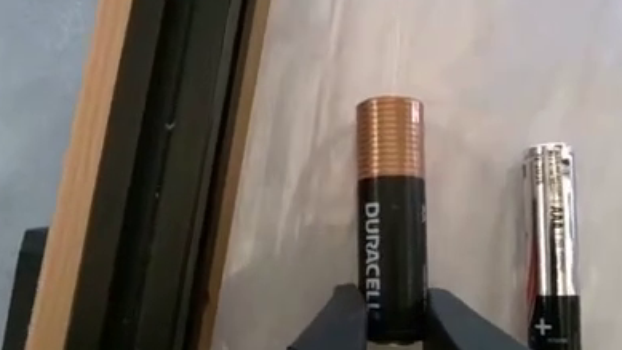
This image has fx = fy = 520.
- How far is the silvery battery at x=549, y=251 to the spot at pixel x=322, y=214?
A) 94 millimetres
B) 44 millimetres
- B
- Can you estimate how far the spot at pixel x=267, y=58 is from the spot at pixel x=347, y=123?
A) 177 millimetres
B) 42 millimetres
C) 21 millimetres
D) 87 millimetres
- C
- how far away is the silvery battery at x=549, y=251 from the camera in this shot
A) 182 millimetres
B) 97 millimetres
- B
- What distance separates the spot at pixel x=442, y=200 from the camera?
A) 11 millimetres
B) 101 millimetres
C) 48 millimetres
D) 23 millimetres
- B
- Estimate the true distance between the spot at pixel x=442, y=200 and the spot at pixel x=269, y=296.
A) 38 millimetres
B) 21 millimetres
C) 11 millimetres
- A
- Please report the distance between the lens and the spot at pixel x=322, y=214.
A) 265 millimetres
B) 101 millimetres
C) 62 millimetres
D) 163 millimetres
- B
